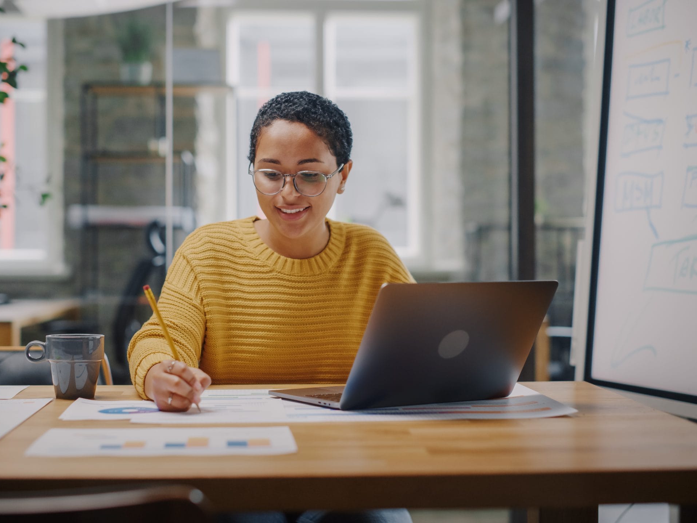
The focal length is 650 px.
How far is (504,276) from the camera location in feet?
10.2

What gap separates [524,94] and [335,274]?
1.17 m

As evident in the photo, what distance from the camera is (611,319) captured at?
1552 mm

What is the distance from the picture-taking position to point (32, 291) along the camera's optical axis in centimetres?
295

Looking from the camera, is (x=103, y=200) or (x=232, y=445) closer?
(x=232, y=445)

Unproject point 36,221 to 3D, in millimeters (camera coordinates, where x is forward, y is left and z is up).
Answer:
(3080, 1500, 193)

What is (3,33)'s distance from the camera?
317cm

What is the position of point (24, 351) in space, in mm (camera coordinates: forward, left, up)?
(1321, 667, -186)

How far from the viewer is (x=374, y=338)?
897 millimetres

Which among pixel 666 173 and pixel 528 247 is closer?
pixel 666 173

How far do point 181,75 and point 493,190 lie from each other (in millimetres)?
1845

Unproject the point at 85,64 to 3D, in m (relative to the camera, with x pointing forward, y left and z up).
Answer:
(3.13, 1.28, 0.96)

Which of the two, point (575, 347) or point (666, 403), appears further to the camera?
point (575, 347)

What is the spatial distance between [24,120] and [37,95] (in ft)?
0.46

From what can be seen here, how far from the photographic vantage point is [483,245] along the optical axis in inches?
148

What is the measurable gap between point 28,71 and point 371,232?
1.97 metres

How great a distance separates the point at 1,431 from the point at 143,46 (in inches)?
105

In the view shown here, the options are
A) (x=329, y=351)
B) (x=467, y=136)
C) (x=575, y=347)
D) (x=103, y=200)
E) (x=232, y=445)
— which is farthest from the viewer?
(x=467, y=136)

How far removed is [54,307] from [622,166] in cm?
240

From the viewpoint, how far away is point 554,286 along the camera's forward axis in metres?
1.02

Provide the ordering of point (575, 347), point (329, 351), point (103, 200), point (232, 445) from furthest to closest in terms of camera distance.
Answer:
1. point (103, 200)
2. point (575, 347)
3. point (329, 351)
4. point (232, 445)

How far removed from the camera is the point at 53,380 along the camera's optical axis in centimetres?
104

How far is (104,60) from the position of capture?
3118 millimetres
